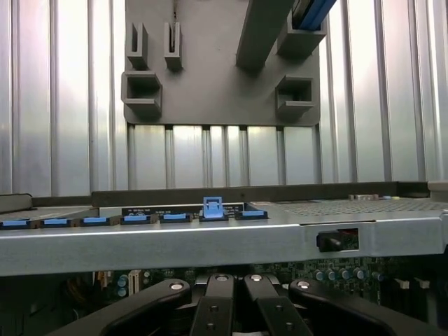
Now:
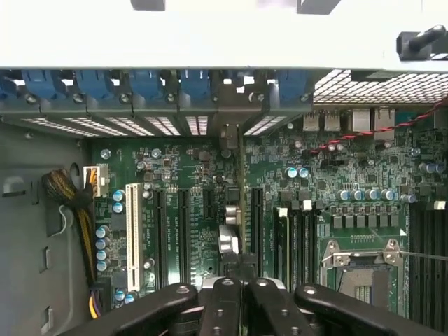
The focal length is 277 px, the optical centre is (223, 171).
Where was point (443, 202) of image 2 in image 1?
[407, 282]
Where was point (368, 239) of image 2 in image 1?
hidden
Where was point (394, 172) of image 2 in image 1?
hidden
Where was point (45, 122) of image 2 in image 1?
hidden
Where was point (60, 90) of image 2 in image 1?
hidden
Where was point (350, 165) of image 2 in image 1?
hidden
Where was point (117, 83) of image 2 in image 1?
hidden
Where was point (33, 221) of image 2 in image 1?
[52, 325]
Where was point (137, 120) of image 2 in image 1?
hidden
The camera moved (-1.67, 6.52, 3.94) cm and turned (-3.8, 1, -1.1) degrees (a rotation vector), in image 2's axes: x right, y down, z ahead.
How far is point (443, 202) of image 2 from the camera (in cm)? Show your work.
In image 1: (407, 282)
Lens distortion: small
Corrected for the turn = (407, 282) rotated by (3.8, -1, 1.1) degrees = (394, 263)
Parallax in y = 263 - 202 = 61 px
Pixels from centre = 263 - 171 = 92 px
Depth = (focal length · move down - pixels from centre · move ahead) / parallax = (277 · 6.52 - 92 · 3.94) / 61 = (1806.04 - 362.48) / 61 = 1443.56 / 61 = 23.7 cm
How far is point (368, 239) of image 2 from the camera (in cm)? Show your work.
In image 1: hidden, so can't triangulate
Depth ≈ 24.4 cm
